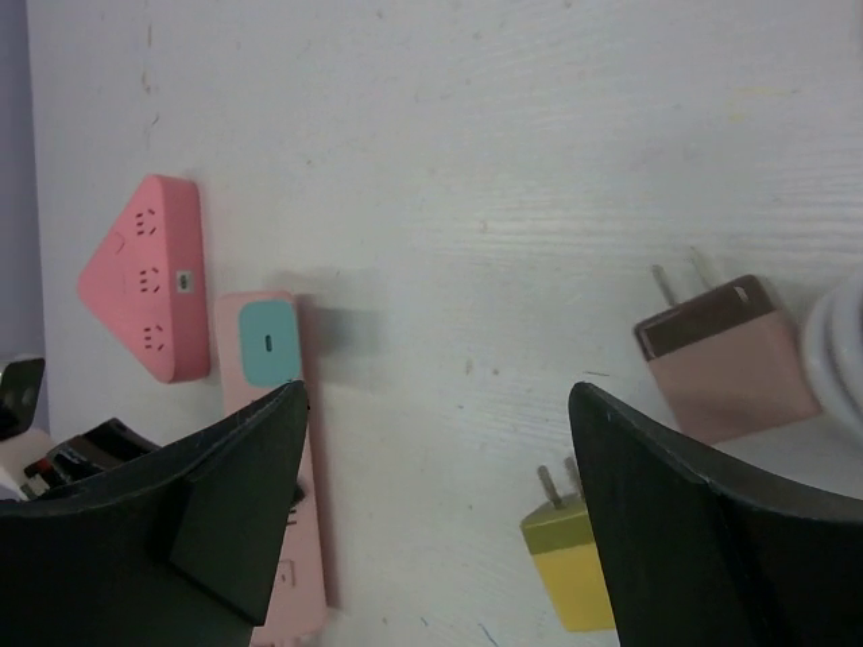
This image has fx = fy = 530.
Which direction, left or right, in the image should the darker pink triangular socket block at (142, 286) be carried to place it onto the yellow charger? Format: JSON

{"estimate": "right"}

To put the yellow charger on the opposite side of the pale pink power strip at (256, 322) in the camera's view, should it be moved right or left? Format: JSON

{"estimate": "left"}

A vertical line starts at the photo's centre and slides sideways. To cross the pale pink power strip before reaching a side edge, which way should it slide, left or right? Format: JSON

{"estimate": "left"}

If fog creeps into the image from the top edge, which of the pale pink power strip or the yellow charger is swallowed first? Format: JSON

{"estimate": "the pale pink power strip"}

Suppose a check flags an error unless the darker pink triangular socket block at (142, 286) sits left of the gripper from the camera's view. Would the check pass? Format: JSON

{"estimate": "yes"}

Suppose you tipped the photo onto its side so its top edge faced right. Which of the pale pink power strip or the yellow charger would sit nearer the left edge? Format: JSON

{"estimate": "the yellow charger"}

